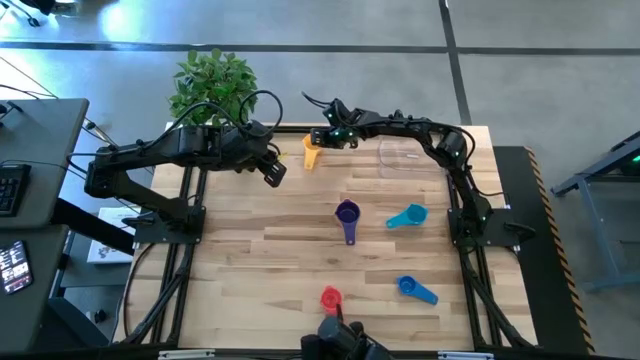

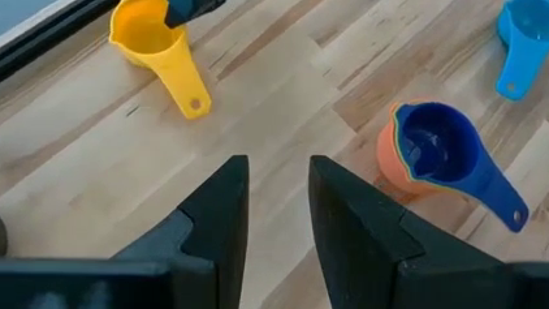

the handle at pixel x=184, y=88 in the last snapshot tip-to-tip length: 0.055 metres
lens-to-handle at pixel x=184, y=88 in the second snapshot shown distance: 0.396 metres
